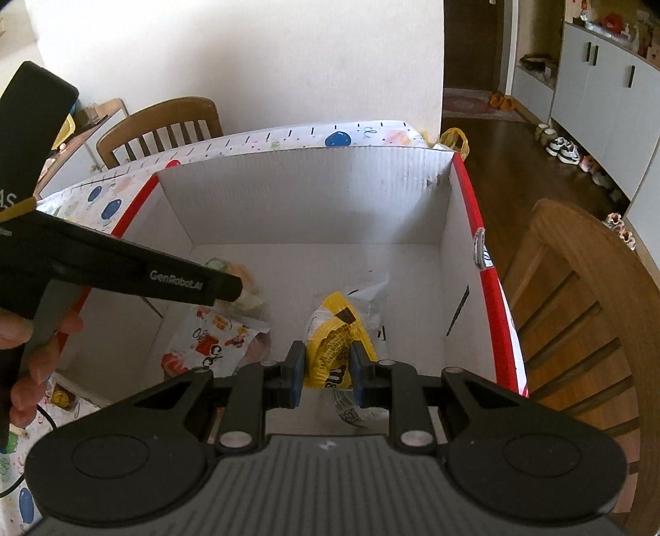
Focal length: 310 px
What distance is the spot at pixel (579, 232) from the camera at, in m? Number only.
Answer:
0.27
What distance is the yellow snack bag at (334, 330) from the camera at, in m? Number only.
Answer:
0.14
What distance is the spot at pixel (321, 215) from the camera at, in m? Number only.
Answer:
0.28
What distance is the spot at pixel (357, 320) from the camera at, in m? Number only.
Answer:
0.15
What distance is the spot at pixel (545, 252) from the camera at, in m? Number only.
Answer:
0.33
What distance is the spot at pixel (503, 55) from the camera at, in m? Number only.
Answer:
1.82
